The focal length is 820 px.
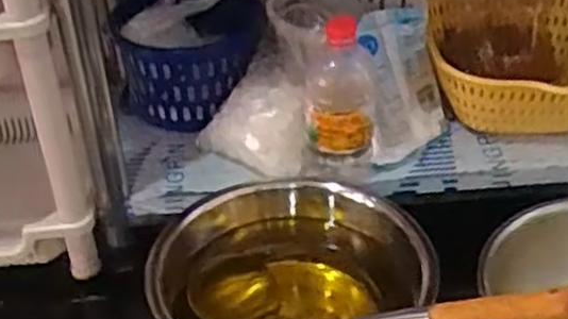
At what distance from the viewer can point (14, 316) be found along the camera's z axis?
85.7cm

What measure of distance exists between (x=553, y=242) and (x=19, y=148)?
26.65 inches

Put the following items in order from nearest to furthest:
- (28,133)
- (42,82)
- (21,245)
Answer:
(42,82), (21,245), (28,133)

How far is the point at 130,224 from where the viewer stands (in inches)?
33.59

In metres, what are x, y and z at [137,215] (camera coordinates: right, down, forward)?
(-0.154, 0.059, 0.853)

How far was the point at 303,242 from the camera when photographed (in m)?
0.85

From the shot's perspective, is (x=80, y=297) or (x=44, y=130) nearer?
(x=44, y=130)

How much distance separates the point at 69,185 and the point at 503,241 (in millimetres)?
444

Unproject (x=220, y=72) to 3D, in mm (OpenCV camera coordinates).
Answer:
(-71, -96, 903)

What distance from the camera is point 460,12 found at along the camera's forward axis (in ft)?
3.44

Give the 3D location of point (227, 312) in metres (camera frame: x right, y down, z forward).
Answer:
(-0.054, 0.145, 0.776)

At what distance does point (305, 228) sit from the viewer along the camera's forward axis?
2.778 feet

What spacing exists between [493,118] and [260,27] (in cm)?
27.0

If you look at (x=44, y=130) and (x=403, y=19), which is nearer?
(x=44, y=130)

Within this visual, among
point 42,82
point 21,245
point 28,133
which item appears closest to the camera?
point 42,82

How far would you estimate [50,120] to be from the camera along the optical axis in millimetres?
797

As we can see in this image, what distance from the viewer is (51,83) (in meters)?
0.78

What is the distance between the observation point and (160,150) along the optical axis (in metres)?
0.92

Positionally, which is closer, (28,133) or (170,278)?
(170,278)

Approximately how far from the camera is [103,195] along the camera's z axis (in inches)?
33.69

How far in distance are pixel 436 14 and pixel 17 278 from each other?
59.0 cm

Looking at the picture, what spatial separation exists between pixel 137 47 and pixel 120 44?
2.3cm

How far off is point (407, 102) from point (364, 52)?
3.15 inches
